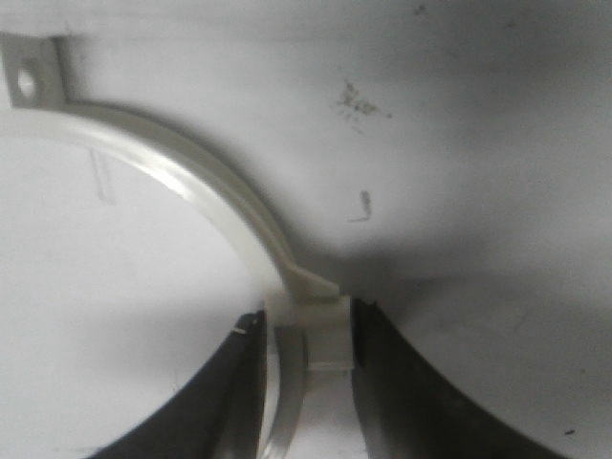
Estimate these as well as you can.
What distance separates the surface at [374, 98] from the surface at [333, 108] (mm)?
It comes to 10 millimetres.

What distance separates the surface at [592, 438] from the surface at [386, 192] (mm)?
It comes to 94 millimetres.

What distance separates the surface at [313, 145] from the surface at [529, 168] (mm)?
It comes to 54 millimetres.

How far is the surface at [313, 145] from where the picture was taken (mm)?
About 120 millimetres.

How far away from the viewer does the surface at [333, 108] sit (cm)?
It's 11.7 centimetres away.

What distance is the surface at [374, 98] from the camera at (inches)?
About 4.6 inches.

